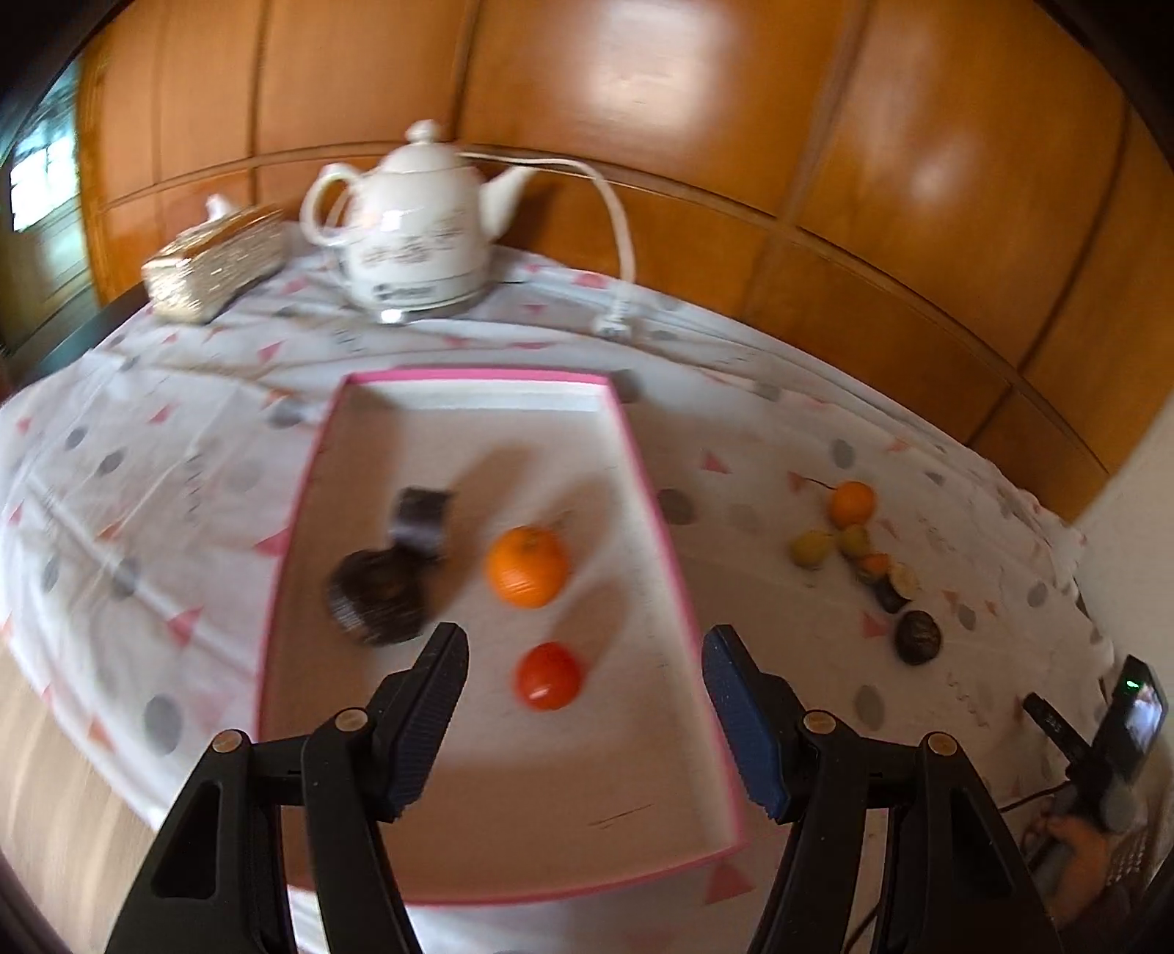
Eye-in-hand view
Input: If the small orange at (527, 564) and the small yellow-brown round fruit at (808, 548) are sorted by x with reverse=True, which ends up last, the small orange at (527, 564) or the small yellow-brown round fruit at (808, 548)?
(A) the small yellow-brown round fruit
(B) the small orange
Output: B
Input: Someone meant to say 'the left one' of the small orange at (527, 564) and the small yellow-brown round fruit at (808, 548), as the camera sees them, but said 'the right one' by mistake. Which did they intend, the small yellow-brown round fruit at (808, 548) or the small orange at (527, 564)?
(A) the small yellow-brown round fruit
(B) the small orange
Output: B
Input: In a nearest-first ordering of the small orange at (527, 564) and the white teapot-shaped kettle by distance from the camera, would placing the white teapot-shaped kettle first be correct or wrong?
(A) wrong
(B) correct
Output: A
Input: Suppose a person claims the small orange at (527, 564) is closer to the lens than the white teapot-shaped kettle. Is that person right or wrong?
(A) wrong
(B) right
Output: B
